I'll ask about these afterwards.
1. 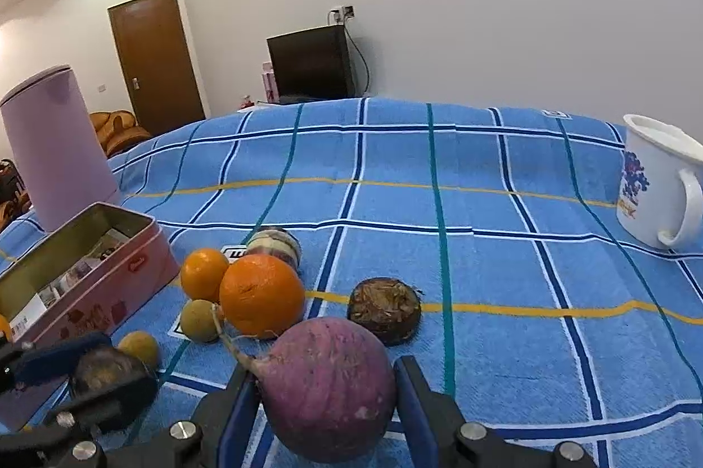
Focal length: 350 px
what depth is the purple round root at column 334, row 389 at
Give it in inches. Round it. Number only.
4
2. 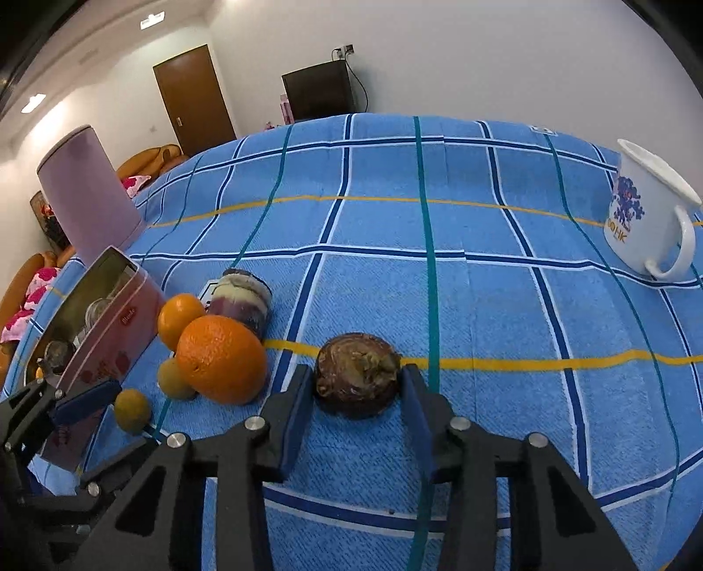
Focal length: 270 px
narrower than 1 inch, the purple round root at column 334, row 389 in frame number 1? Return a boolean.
False
